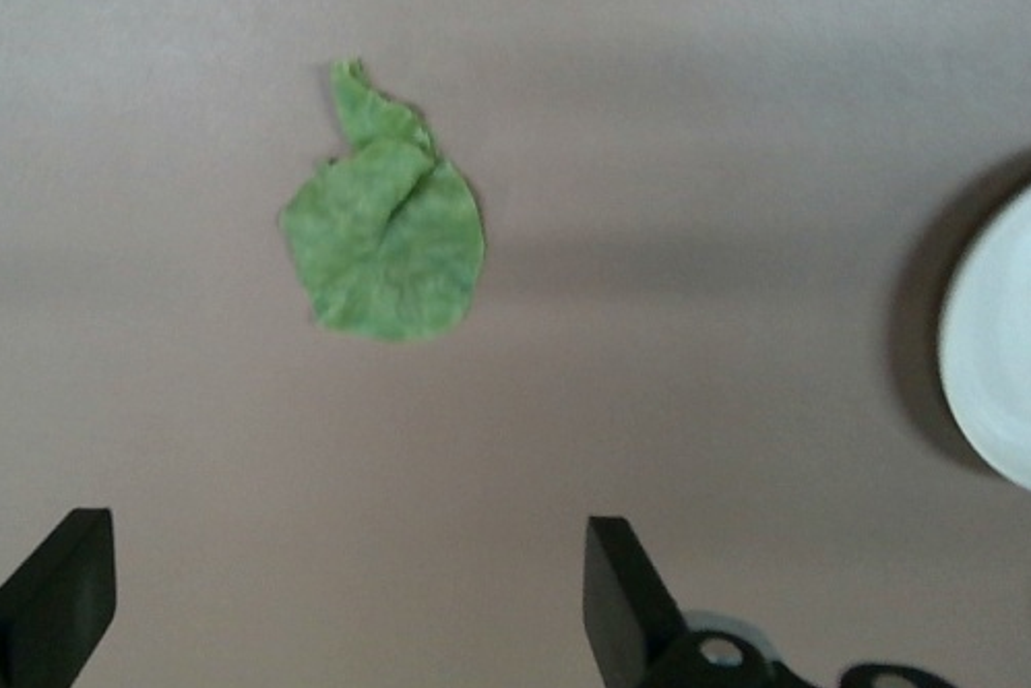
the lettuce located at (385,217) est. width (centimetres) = 9.9
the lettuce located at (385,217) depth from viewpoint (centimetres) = 41.1
